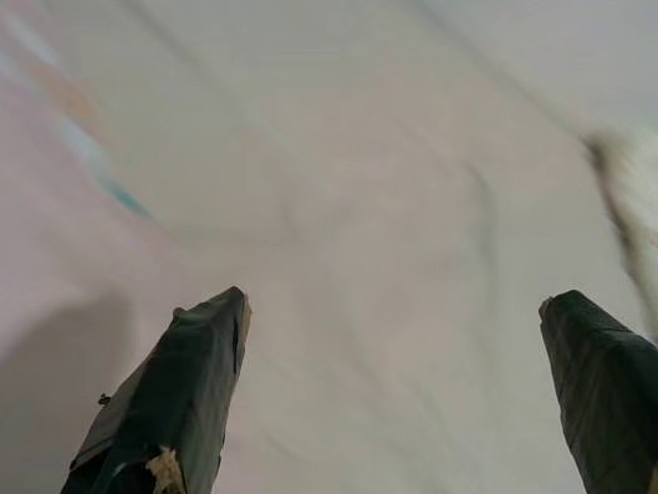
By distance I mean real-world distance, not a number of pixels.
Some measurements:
What's the spatial distance between the point at column 301, row 230 and the point at column 632, row 406?
29.8 centimetres.
Which is the far one, the point at column 632, row 406 or the point at column 636, row 137?
The point at column 636, row 137.
Is it the case that the point at column 331, row 428 lies farther from the camera than the point at column 442, row 414?
No.
Not the pixel distance, the real one: how far is the point at column 554, row 304 from the point at column 352, row 240?
28.3 centimetres.
